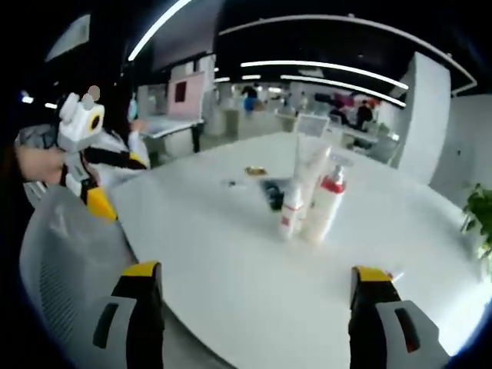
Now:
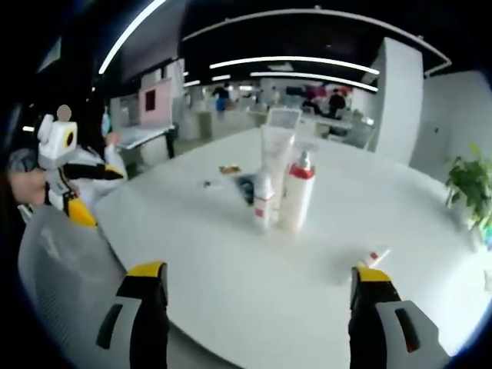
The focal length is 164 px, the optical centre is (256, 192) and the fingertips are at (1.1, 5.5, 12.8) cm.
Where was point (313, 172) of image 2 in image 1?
[344, 187]
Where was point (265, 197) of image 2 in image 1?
[294, 206]
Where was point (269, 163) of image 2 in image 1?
[302, 172]
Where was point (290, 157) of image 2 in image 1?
[324, 168]
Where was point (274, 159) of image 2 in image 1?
[307, 169]
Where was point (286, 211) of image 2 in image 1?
[310, 221]
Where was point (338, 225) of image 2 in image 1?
[359, 241]
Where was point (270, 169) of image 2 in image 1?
[301, 178]
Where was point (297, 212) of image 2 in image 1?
[322, 224]
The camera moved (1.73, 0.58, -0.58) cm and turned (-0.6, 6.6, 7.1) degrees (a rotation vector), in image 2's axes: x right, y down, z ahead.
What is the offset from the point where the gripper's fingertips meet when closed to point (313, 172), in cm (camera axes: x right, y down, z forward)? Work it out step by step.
Match in image 1: (344, 187)
Lens distortion: small
Without the rotation = (344, 187) rotated by (0.6, -6.6, -7.1) degrees = (320, 176)
Disparity in x = 320 - 313 = 7 px, too small to triangulate
Depth by eye ~ 24.7 cm
Right of the camera ~ 9.0 cm
Down from the camera ~ -3.2 cm
From the fingertips = (right, down, depth) - fingertips = (9.0, -3.2, 24.7) - (1.1, 5.5, 12.8) = (7.9, -8.7, 11.9) cm
Between the fingers? no
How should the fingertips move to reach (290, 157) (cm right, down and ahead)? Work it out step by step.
Match in image 1: (324, 168)
Lens distortion: too large to triangulate
Depth by eye ~ 25.4 cm
Right of the camera ~ 5.6 cm
Down from the camera ~ -5.7 cm
From the fingertips = (right, down, depth) - fingertips = (5.6, -5.7, 25.4) - (1.1, 5.5, 12.8) = (4.5, -11.2, 12.6) cm
Between the fingers? no
